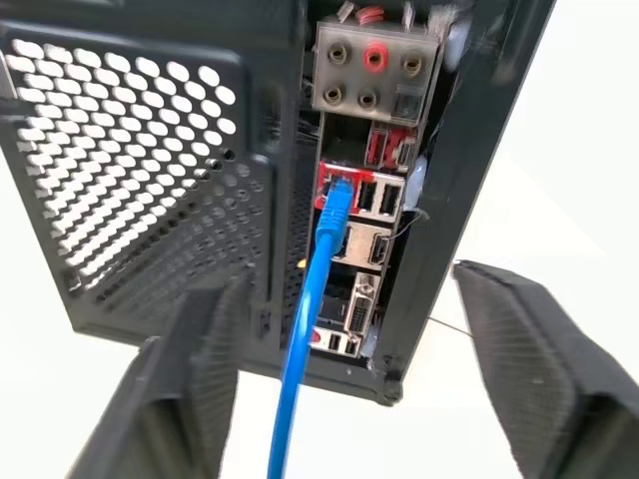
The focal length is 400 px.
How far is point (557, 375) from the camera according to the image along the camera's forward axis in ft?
0.208

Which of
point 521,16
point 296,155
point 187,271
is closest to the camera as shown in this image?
point 521,16

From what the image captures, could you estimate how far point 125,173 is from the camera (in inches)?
6.07

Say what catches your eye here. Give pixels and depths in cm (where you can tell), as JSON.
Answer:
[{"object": "port", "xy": [330, 186], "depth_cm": 14.6}, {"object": "blue ethernet cable", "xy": [317, 270]}]

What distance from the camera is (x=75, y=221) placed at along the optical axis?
0.566ft

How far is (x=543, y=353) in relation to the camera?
0.067 metres

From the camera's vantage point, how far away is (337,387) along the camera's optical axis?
0.716ft

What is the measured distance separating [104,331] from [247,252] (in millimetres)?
107

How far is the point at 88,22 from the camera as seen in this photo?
123 millimetres

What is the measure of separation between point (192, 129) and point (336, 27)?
60mm

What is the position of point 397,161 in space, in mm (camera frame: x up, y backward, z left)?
(28, -140, -30)

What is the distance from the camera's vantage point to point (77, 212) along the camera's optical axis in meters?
0.169

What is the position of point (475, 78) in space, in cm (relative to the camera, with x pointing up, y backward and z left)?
(5.0, -11.9, -5.0)

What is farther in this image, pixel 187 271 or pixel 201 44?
pixel 187 271

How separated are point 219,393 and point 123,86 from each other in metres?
0.112

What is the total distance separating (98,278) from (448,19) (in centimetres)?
18.5

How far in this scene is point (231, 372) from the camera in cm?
8.0
